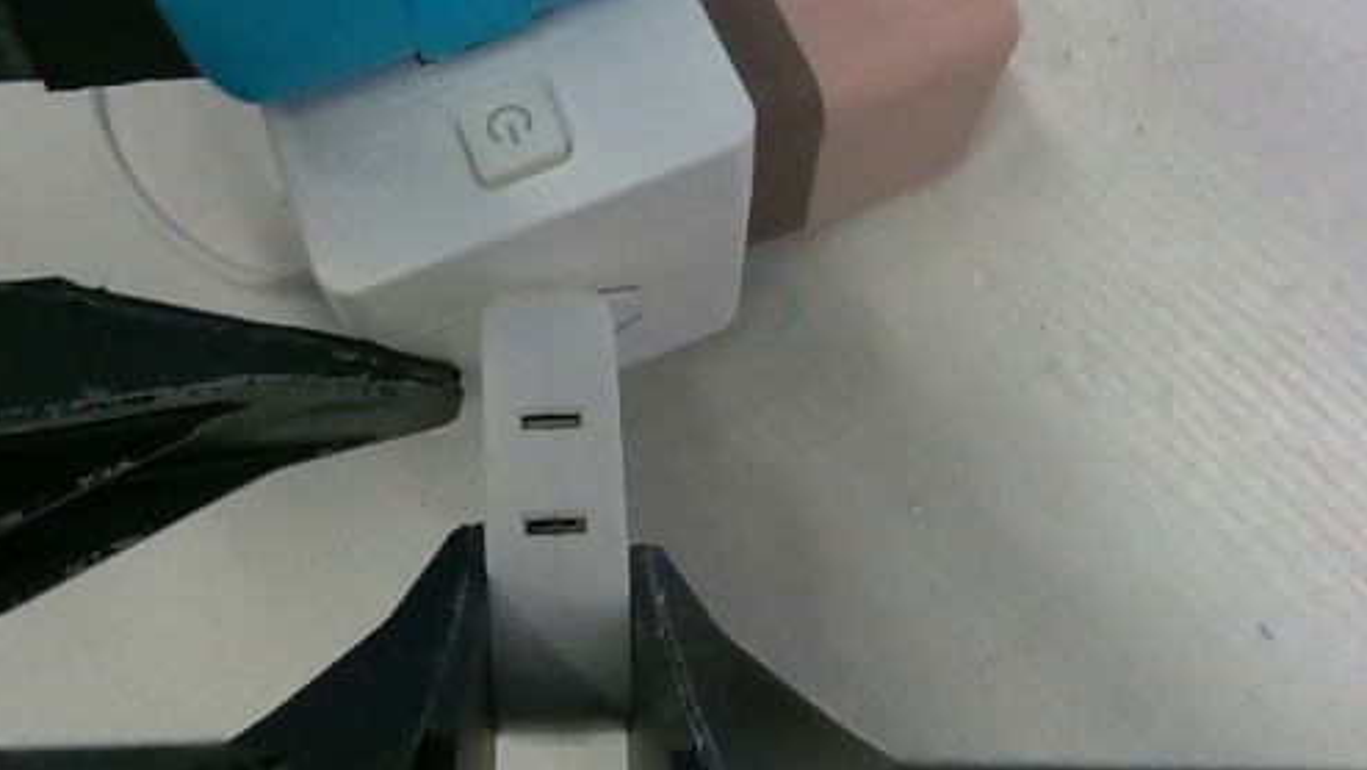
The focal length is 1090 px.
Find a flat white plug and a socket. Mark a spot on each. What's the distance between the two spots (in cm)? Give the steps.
Flat white plug: at (560, 475), depth ≈ 13.1 cm
Socket: at (527, 170), depth ≈ 13.3 cm
Gap in the image plane ≈ 3.7 cm
Depth gap = 13.3 - 13.1 = 0.2 cm
Straight-line distance = √(gap in the image plane² + depth gap²) = √(3.7² + 0.2²) = 3.7 cm
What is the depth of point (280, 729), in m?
0.084
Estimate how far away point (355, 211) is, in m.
0.136
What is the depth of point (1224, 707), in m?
0.175
